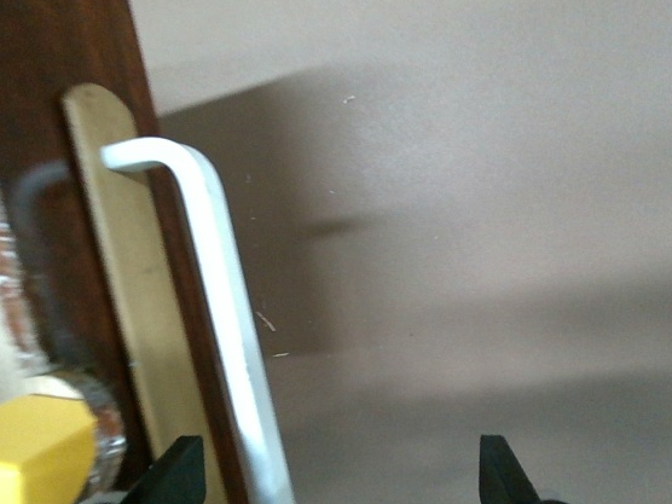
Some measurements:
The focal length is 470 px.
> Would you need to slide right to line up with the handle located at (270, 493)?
No
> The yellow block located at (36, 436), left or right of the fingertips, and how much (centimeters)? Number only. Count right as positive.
-8.0
